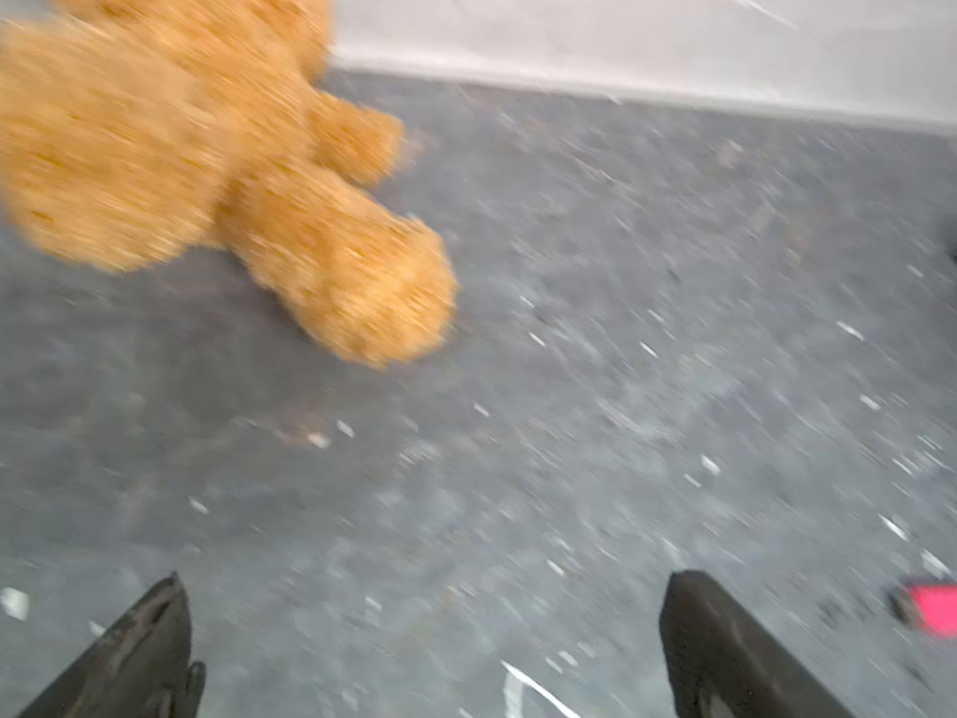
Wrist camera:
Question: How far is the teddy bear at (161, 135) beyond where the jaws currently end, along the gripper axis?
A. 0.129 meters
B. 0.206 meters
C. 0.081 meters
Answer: A

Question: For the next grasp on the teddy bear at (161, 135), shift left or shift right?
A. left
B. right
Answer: A

